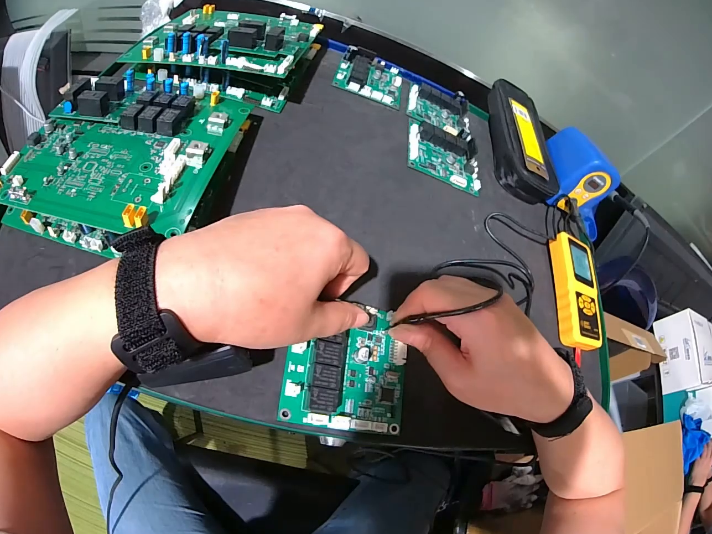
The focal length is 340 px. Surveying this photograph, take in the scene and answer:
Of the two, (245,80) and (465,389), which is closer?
(465,389)

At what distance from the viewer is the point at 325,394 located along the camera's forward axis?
8.09 inches

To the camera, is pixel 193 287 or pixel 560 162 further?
pixel 560 162

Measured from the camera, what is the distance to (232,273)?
138 mm

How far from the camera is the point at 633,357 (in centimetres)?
68.0

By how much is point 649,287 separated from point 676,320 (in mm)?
141

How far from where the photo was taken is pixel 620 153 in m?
0.954

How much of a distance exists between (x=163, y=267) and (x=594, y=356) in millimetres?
462

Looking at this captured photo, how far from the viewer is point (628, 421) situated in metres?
0.732

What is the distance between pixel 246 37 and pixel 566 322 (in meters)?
0.470

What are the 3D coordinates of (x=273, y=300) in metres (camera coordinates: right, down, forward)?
(-0.037, 0.014, 0.149)

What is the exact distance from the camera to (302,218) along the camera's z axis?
176 millimetres

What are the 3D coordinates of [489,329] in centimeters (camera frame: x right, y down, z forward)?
(7.7, 3.6, 18.3)

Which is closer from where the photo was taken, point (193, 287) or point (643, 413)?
point (193, 287)

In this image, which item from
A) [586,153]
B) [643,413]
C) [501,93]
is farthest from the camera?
[643,413]

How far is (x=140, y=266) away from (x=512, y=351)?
19.9cm

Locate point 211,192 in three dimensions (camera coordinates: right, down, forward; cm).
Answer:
(-11.7, -6.2, 25.4)

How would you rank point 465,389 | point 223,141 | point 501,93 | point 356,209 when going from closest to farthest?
point 465,389
point 223,141
point 356,209
point 501,93

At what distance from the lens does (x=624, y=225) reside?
28.76 inches

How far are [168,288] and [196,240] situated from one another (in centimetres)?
2.9

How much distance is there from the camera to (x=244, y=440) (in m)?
0.899

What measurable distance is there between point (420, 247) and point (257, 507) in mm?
563

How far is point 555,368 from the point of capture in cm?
19.0
